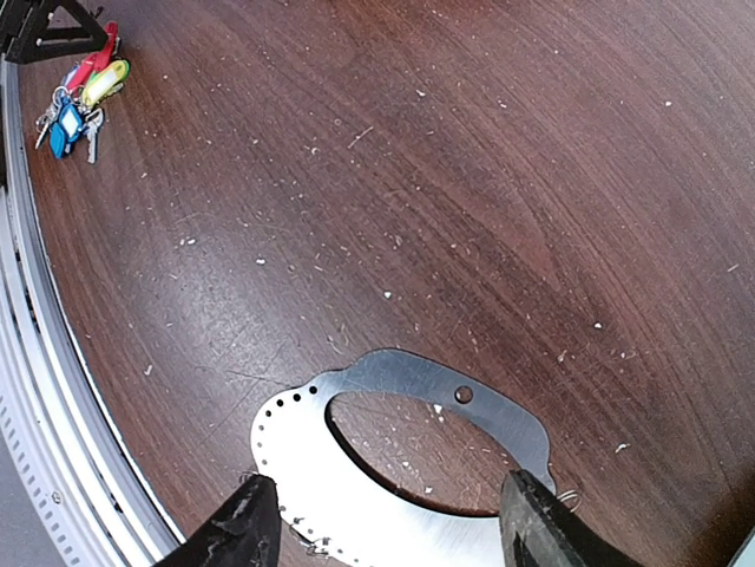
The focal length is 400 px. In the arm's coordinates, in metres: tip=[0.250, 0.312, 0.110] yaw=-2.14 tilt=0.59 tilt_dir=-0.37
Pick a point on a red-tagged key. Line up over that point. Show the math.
Red-tagged key: at (96, 62)
Spot straight below the gripper: (415, 423)
Offset right in the image ≈ -0.264 m
Offset up in the image ≈ 0.277 m
Image right, in the arm's axes = (cos(yaw), sin(yaw)) = (cos(-2.14), sin(-2.14)) = (-0.539, -0.842)
Image up, in the arm's axes = (-sin(yaw), cos(yaw)) = (0.842, -0.539)
Move = offset right × image right + offset up × image up = -0.264 × (-0.539, -0.842) + 0.277 × (0.842, -0.539) = (0.376, 0.073) m
Target = tip + move = (0.250, 0.312) + (0.376, 0.073) = (0.626, 0.385) m
Distance to move = √(0.376² + 0.073²) = 0.383 m
Lined up before the move (within 0.02 m)? 0.383 ≥ 0.02, so no
